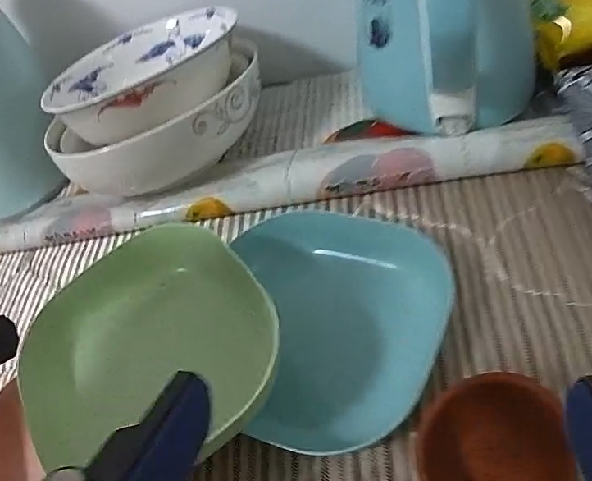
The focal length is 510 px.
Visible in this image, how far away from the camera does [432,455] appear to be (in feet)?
0.66

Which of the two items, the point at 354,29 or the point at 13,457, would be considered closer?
the point at 13,457

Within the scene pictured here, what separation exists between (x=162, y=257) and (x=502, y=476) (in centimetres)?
21.5

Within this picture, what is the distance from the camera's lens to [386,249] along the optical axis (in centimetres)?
29.1

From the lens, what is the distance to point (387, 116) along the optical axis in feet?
1.26

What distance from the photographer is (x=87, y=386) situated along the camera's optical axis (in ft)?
0.86

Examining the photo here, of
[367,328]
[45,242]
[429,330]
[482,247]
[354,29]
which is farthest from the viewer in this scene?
[354,29]

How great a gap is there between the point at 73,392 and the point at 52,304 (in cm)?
5.3

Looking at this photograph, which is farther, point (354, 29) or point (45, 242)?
point (354, 29)

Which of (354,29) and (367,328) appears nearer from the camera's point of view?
(367,328)

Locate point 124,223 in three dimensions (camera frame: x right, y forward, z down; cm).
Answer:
(-13.6, 38.2, -1.3)

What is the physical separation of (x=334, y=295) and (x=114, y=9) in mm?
377

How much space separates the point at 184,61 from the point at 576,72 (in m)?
0.27

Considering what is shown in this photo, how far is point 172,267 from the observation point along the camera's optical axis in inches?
11.39

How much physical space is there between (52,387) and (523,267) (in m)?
0.28

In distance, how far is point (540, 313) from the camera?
254mm

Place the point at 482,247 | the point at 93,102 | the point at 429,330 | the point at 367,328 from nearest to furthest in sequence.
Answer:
the point at 429,330 < the point at 367,328 < the point at 482,247 < the point at 93,102

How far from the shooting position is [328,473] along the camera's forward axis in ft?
0.75

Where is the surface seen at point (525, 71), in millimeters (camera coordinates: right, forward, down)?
(170, 339, -131)

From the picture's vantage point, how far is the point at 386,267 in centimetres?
29.1

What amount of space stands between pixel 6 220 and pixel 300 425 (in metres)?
0.38

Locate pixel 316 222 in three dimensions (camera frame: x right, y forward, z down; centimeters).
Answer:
(1.3, 31.1, -1.1)

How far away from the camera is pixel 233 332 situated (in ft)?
0.81
